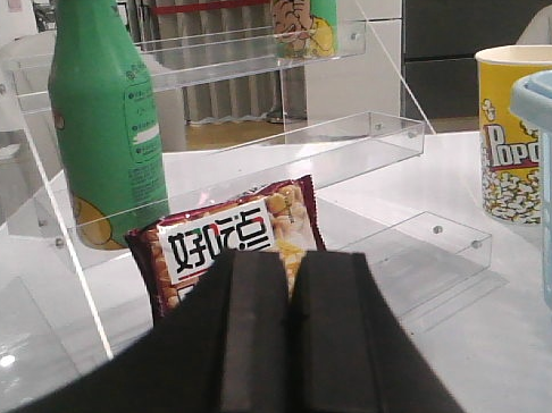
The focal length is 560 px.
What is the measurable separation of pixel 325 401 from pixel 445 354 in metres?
0.376

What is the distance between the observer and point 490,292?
485mm

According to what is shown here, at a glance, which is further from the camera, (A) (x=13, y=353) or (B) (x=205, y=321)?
(A) (x=13, y=353)

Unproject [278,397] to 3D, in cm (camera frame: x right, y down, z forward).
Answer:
(0.0, 2.4, 7.4)

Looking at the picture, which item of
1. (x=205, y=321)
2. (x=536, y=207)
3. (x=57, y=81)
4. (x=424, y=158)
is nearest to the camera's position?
(x=205, y=321)

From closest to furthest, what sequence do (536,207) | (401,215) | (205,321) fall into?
(205,321) < (536,207) < (401,215)

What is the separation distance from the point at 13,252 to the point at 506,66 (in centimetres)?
55.2

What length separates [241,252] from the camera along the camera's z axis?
11.3 centimetres

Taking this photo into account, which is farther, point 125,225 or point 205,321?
point 125,225

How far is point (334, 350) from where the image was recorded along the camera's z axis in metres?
0.080

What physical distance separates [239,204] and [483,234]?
31.1 cm

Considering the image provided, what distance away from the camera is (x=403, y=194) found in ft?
2.287

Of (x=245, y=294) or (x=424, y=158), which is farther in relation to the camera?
(x=424, y=158)

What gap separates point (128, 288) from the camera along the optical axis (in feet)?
1.769

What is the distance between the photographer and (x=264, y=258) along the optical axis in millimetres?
113

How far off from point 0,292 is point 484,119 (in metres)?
0.515

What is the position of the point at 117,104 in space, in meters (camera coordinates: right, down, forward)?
(-0.100, -0.064, 0.351)

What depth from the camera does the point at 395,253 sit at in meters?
0.559

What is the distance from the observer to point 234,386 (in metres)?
0.074

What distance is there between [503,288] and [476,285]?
22 mm

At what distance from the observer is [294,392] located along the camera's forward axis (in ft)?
0.243

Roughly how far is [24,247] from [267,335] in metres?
0.616

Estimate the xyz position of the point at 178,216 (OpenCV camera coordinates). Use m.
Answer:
(-0.062, 0.006, 0.361)
